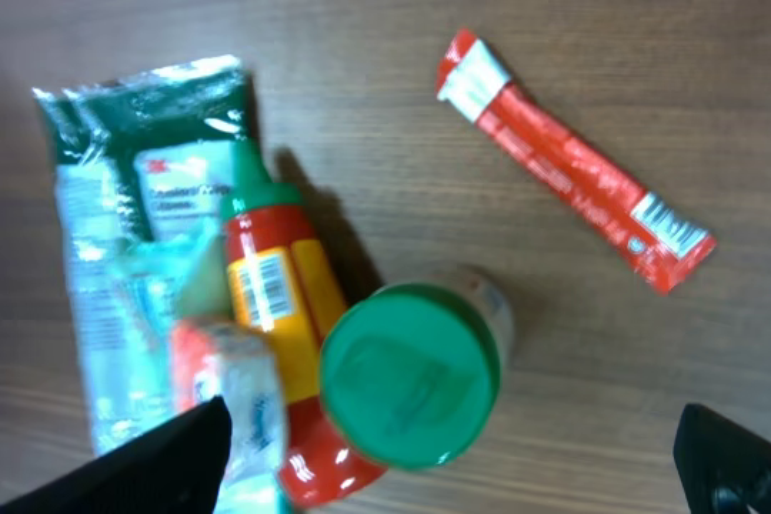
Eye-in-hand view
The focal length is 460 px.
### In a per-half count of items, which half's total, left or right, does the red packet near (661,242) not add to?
Left

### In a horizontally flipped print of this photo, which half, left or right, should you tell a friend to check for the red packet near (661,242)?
Left

